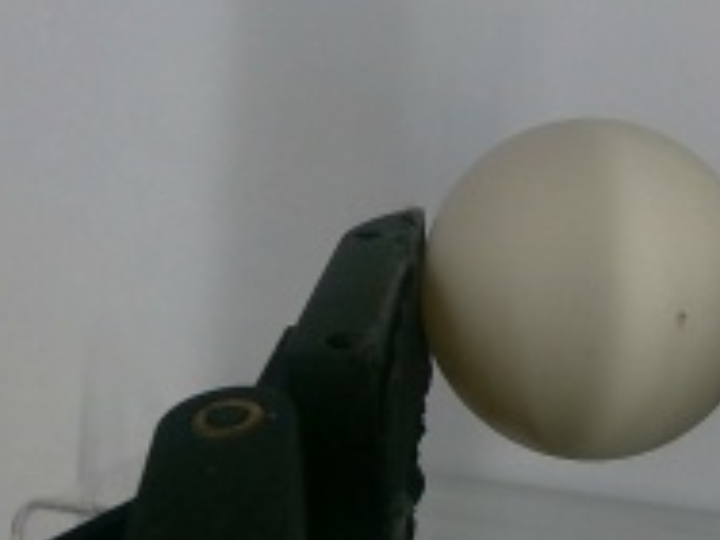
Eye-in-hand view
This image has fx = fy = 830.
How far is the cream-white ball at (591, 289) from me, looking through this camera? Reply in plain English.
Answer:
The cream-white ball at (591, 289) sits 74 mm from the camera.
Report the depth value at the spot at pixel (476, 204). Reply in plain English.
Answer:
The camera is separated from the spot at pixel (476, 204) by 83 mm.
What's the distance to the spot at pixel (338, 338) from the camera position? Reply in plain English.
Answer:
The photo places the spot at pixel (338, 338) at a depth of 71 mm.
Given the spot at pixel (86, 499) and the spot at pixel (319, 235), return the one closer to the camera. Reply in plain English.
Answer:
In this photo, of the spot at pixel (86, 499) and the spot at pixel (319, 235), the one closer to the camera is the spot at pixel (319, 235).
What distance is the spot at pixel (90, 488) from the camera at? Reply in plain English.
Answer:
Relative to the camera, the spot at pixel (90, 488) sits at a depth of 371 mm.
Say how far the cream-white ball at (591, 289) is from the spot at pixel (319, 235). Reply in plain English.
Answer:
The 3D distance between the cream-white ball at (591, 289) and the spot at pixel (319, 235) comes to 247 mm.
